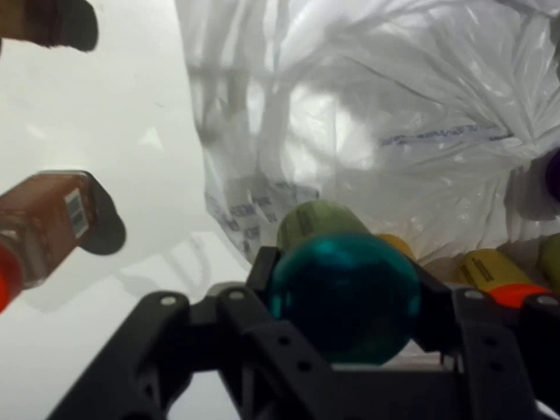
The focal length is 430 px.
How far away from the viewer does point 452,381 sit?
0.311ft

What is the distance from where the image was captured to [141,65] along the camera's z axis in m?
0.256

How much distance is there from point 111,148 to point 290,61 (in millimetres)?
133

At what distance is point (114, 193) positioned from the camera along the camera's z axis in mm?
297

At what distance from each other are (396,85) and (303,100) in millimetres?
52

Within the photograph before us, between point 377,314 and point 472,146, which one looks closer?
point 377,314

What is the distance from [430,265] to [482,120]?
10.2 cm

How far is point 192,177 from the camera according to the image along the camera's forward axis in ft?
0.943

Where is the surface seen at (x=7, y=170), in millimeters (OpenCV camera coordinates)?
(-196, -29, 295)

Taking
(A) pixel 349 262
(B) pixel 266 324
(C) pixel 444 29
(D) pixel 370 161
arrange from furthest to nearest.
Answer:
(D) pixel 370 161 > (C) pixel 444 29 > (A) pixel 349 262 > (B) pixel 266 324

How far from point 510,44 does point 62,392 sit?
1.501 ft

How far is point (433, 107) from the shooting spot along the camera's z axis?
0.250m

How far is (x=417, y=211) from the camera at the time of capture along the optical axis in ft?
0.920

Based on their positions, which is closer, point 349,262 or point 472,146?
point 349,262

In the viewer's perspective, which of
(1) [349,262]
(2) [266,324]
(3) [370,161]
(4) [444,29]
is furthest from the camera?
(3) [370,161]

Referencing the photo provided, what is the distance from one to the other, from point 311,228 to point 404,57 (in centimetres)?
13.5

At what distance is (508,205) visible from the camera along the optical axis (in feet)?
0.916

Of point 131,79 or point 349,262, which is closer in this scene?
point 349,262

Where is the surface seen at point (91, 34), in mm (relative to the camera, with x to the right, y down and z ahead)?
(-113, -105, 249)

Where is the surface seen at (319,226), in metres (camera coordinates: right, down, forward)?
(0.014, 0.006, 0.157)

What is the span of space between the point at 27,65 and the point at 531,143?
0.304 m

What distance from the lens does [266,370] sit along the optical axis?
88 millimetres

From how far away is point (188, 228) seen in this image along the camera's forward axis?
306 millimetres
